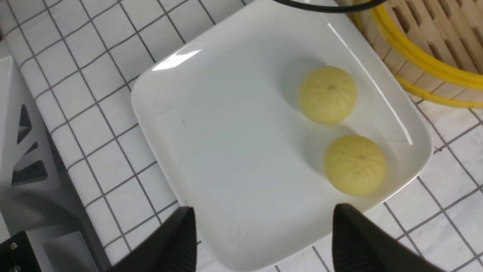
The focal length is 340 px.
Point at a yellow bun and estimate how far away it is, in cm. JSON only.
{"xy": [354, 159], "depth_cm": 30.0}
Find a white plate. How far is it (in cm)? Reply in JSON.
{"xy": [237, 144], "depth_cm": 36.2}
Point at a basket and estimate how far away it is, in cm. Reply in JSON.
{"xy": [423, 33], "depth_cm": 33.2}
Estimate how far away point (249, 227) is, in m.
0.343
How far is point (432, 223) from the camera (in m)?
0.324
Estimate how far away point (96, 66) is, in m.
0.413
